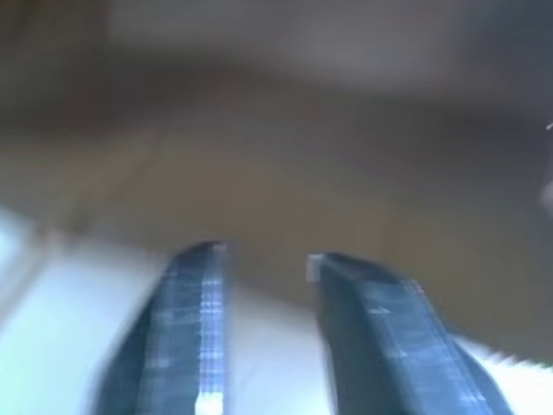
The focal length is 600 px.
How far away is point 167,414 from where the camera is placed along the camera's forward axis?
59 millimetres

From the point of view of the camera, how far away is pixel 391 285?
0.080 meters

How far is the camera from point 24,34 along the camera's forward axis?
204 millimetres

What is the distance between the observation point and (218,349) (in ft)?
0.222
